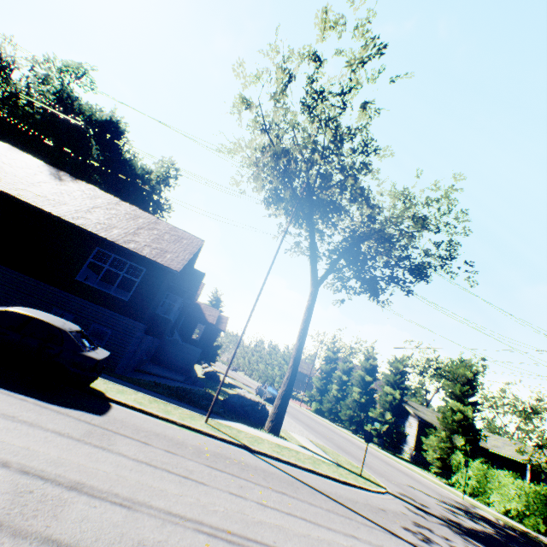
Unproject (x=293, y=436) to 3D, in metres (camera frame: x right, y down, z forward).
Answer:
(1.11, 8.97, 15.07)

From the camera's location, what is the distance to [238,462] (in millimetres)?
7797

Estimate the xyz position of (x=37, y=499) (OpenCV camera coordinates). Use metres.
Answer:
(-3.00, 2.87, 3.48)

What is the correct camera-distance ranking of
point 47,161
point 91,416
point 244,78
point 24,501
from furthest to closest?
point 47,161
point 244,78
point 91,416
point 24,501

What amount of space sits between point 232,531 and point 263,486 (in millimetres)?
2601

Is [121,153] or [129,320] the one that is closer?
[129,320]

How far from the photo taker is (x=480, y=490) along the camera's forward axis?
64.2 feet

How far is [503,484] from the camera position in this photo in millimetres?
18594

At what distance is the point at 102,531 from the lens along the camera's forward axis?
3406 millimetres

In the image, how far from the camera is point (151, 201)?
36656mm

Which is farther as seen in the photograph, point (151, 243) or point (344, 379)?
point (344, 379)

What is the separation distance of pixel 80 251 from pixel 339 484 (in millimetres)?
16582

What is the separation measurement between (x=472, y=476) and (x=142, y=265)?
2767cm

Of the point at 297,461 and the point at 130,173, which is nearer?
the point at 297,461

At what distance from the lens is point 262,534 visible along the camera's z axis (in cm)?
474

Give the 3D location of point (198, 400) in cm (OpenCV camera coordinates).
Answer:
(-384, 652, 1405)

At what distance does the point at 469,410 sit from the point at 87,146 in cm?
5167

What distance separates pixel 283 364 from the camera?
6494 centimetres

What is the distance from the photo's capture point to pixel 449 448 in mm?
23172

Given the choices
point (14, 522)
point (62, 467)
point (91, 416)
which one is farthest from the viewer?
point (91, 416)

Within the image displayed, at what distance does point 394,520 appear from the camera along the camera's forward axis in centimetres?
838

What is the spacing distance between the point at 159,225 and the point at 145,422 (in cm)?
1591

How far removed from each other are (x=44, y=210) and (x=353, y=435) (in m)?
35.7
